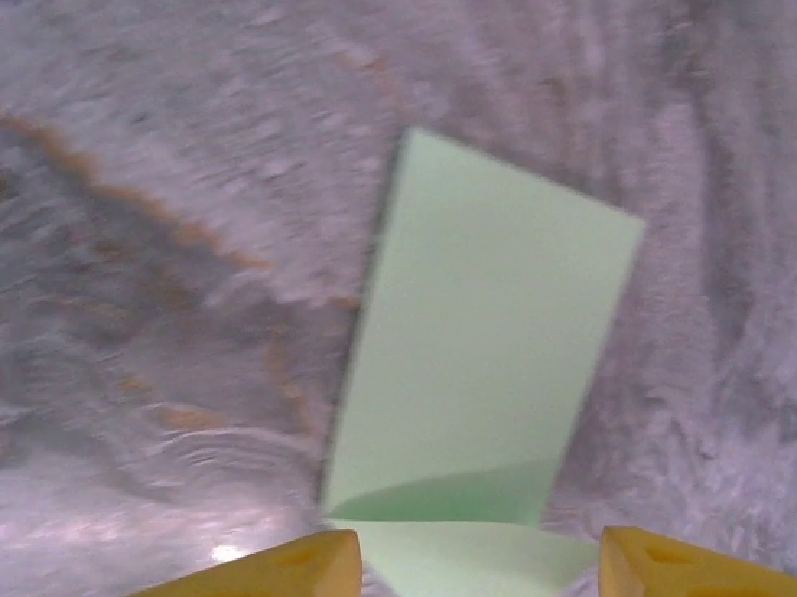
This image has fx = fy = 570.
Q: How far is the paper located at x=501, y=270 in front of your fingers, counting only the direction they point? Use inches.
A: 3.7
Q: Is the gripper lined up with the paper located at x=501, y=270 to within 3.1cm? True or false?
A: true
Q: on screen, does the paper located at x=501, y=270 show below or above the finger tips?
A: above
